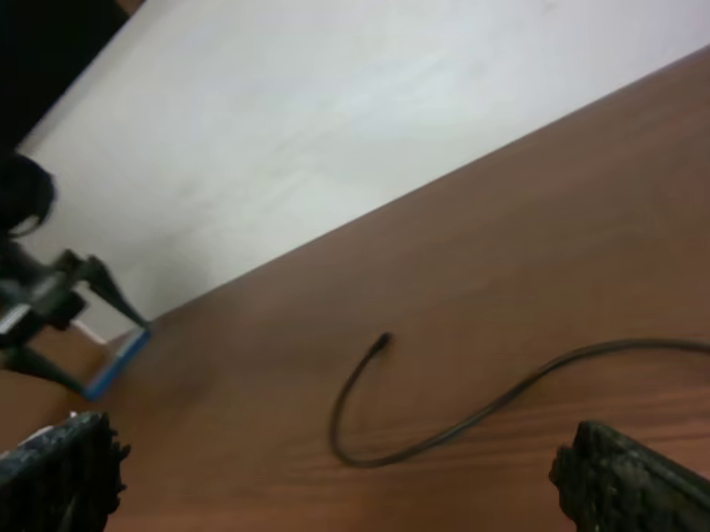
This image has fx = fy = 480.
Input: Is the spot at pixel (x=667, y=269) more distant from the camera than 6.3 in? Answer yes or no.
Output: yes
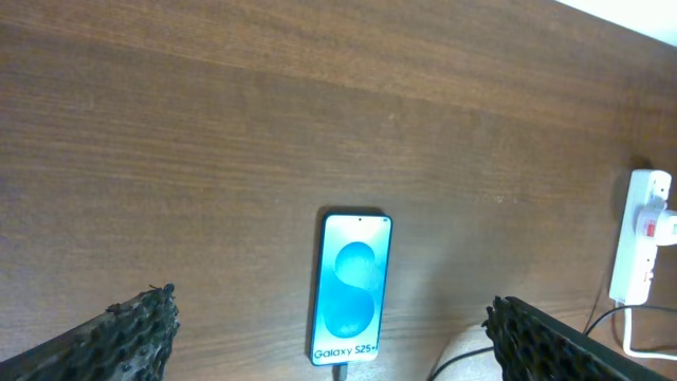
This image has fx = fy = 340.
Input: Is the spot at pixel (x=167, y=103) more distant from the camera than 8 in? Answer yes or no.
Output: yes
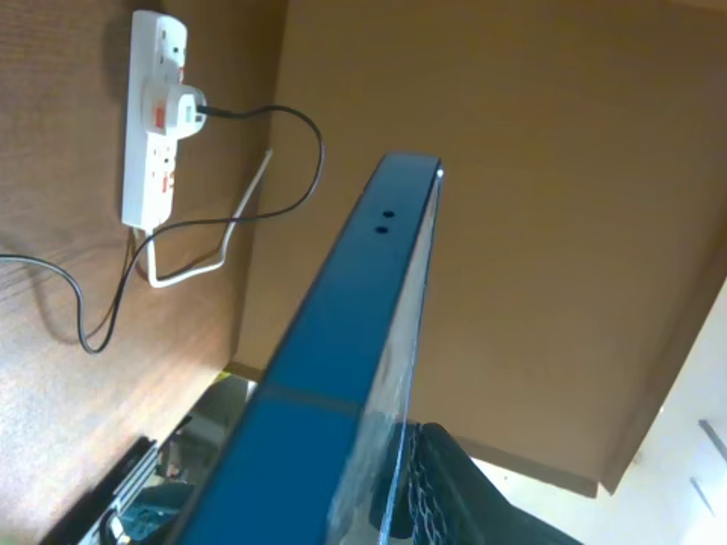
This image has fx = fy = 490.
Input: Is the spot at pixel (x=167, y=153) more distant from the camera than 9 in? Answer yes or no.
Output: yes
